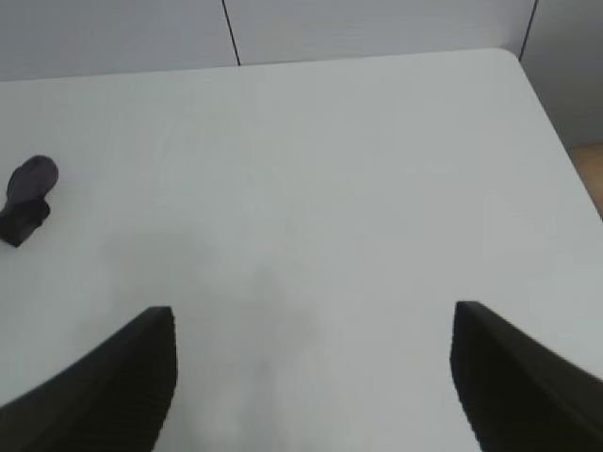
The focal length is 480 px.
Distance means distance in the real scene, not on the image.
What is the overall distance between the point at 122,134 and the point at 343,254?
0.32 metres

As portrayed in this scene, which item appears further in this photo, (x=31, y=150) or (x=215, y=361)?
(x=31, y=150)

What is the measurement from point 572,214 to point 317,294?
260 millimetres

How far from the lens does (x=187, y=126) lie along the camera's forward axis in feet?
1.95

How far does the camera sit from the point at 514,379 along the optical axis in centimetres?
9.0

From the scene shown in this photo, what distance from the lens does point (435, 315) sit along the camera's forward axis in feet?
1.29

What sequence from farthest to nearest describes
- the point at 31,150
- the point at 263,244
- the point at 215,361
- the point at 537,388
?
the point at 31,150 → the point at 263,244 → the point at 215,361 → the point at 537,388

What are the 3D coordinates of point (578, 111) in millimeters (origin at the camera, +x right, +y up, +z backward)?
(410, 156, -732)

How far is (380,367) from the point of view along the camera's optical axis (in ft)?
1.20

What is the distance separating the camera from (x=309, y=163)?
53.5 cm

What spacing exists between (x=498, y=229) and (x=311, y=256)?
17.9 centimetres

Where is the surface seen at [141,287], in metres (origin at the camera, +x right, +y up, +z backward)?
(-0.144, -0.064, -0.429)

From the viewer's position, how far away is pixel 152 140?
57.6cm

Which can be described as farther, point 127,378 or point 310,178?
point 310,178

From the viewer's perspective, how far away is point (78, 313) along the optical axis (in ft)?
1.35

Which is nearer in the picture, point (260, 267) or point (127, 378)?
point (127, 378)

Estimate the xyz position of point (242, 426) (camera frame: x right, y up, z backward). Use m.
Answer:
(-0.043, -0.147, -0.339)

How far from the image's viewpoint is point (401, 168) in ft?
1.72

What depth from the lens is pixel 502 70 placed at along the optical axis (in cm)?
65.3

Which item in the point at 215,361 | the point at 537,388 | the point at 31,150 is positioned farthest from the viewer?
the point at 31,150

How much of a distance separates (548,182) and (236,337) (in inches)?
13.77

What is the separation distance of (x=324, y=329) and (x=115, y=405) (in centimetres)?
31.2

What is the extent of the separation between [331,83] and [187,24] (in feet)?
0.68
